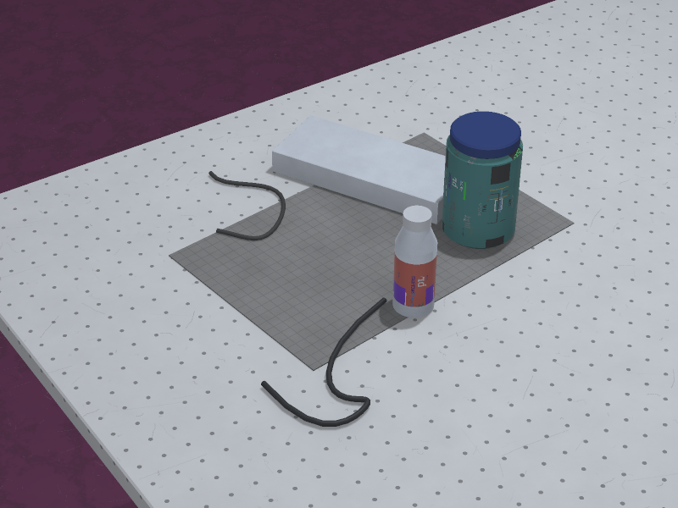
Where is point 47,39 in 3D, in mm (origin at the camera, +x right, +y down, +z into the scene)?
(-770, -568, 3911)

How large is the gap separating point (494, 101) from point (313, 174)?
1.013 feet

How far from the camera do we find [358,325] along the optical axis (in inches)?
62.27

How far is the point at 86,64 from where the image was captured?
3806 millimetres

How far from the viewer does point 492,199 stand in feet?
5.401

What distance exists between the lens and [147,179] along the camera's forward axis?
1.806m

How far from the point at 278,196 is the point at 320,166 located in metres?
0.062

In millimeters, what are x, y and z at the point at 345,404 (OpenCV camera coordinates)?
(6, 152, 1491)

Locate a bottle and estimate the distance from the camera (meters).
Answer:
(415, 264), 1.552 meters

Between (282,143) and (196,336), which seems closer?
(196,336)

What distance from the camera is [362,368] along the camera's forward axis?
1.533 metres

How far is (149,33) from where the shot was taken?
3.939 metres

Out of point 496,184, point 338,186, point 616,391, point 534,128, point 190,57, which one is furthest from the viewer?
point 190,57

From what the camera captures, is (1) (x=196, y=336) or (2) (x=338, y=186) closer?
(1) (x=196, y=336)

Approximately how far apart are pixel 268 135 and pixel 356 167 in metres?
0.167

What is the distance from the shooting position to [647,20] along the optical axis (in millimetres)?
2132

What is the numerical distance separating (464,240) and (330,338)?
8.59 inches

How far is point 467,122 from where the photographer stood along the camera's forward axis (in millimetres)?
1650
